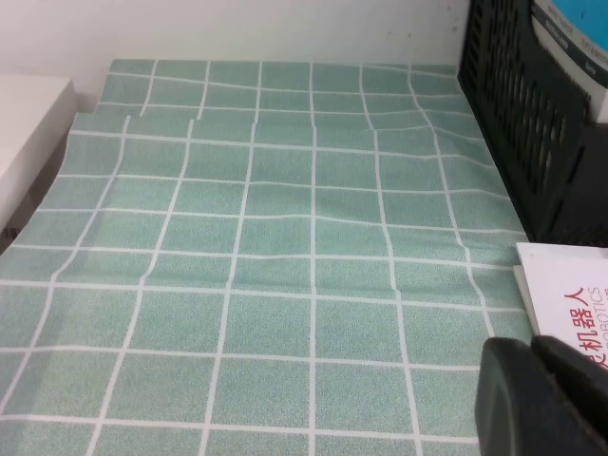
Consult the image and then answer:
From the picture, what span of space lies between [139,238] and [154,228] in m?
0.014

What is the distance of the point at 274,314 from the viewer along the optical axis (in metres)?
0.332

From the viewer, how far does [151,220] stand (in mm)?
397

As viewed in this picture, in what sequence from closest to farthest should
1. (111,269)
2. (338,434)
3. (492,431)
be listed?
1. (492,431)
2. (338,434)
3. (111,269)

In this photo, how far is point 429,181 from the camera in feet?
1.469

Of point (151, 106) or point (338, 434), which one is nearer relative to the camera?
point (338, 434)

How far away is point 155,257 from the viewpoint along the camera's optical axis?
0.368m

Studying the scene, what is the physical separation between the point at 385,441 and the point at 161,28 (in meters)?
0.462

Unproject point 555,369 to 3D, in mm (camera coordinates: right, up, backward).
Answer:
(42, -23, -98)

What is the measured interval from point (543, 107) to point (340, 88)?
232mm

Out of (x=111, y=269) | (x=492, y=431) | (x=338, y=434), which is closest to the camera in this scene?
(x=492, y=431)

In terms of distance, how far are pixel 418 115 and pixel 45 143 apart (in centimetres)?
33.3

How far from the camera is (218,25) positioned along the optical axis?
576 millimetres

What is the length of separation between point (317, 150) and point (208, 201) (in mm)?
108

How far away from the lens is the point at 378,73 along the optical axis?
0.598 metres

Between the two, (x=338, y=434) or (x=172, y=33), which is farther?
(x=172, y=33)

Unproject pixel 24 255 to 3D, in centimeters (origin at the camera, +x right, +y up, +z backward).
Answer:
(-17.5, -1.3, -36.3)

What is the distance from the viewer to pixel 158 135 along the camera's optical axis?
18.81 inches

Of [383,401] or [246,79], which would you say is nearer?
[383,401]

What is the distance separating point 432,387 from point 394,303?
2.30 inches

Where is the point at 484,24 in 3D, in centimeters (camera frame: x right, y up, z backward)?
(15.9, 18.7, -51.8)

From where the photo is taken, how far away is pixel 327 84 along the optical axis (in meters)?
0.579

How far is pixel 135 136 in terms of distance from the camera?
1.558 feet
